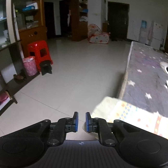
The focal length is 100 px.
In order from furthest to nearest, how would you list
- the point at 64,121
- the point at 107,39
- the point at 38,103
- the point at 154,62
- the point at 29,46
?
the point at 107,39, the point at 29,46, the point at 38,103, the point at 154,62, the point at 64,121

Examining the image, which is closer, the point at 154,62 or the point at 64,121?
the point at 64,121

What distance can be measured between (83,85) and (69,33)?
334.6cm

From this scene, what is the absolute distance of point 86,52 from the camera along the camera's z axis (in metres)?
2.39

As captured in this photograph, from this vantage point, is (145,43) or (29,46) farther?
(145,43)

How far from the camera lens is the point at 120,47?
9.606 ft

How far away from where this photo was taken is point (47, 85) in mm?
1323

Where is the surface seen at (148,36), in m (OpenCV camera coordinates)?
(2.986, -2.287, 3.326)

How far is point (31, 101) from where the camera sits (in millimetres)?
1049

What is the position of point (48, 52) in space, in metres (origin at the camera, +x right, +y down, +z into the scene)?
(-0.675, -0.614, 1.685)

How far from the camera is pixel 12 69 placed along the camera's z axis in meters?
1.29

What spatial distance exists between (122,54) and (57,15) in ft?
12.02

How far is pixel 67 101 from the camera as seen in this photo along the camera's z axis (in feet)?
3.57

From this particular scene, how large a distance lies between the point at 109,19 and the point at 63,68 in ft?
12.80

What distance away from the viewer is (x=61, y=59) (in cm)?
201.5

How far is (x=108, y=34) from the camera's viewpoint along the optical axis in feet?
10.30

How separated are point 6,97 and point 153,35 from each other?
5.08m

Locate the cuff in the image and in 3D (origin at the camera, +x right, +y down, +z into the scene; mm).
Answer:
(108,103), at (51, 40, 194)
